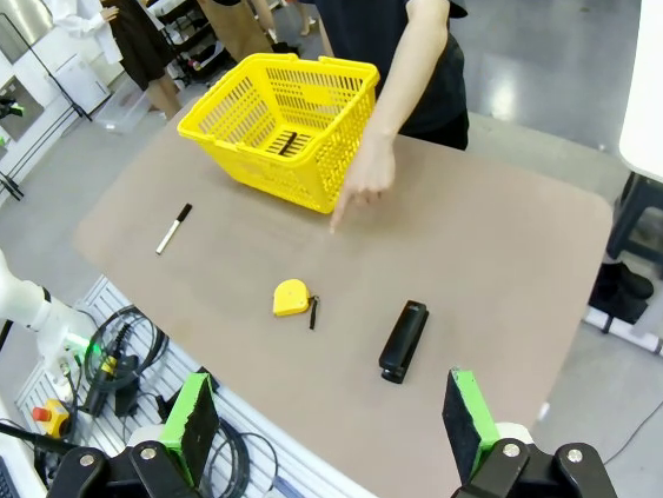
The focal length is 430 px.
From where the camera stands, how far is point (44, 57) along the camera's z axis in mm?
3403

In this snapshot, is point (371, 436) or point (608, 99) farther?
point (608, 99)

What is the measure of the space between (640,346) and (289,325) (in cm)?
132.9

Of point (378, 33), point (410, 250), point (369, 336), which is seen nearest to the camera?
point (369, 336)

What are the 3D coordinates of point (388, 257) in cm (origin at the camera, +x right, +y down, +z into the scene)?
(9.5, 1.4, 71.4)

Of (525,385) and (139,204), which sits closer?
(525,385)

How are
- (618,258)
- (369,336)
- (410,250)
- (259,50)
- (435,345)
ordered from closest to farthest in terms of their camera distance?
1. (435,345)
2. (369,336)
3. (410,250)
4. (618,258)
5. (259,50)

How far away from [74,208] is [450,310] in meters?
3.123

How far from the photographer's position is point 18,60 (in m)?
3.175

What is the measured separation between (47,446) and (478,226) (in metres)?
0.859

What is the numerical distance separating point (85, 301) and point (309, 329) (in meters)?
0.806

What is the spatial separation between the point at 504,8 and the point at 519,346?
3025mm

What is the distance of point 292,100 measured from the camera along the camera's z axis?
2.961ft

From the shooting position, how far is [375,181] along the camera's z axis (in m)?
0.626

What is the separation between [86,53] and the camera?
3.758 m

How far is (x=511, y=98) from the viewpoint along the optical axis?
2127mm

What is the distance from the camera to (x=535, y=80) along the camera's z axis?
2152mm

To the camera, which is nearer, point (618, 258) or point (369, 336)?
point (369, 336)

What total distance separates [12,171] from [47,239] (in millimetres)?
1531

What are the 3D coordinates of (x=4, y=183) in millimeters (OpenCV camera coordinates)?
(-3259, -664, 3336)

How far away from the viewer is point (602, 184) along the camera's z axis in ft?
5.520

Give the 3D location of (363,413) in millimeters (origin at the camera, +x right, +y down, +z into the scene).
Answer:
(46, 237, 583)

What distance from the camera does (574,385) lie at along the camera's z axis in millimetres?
1266
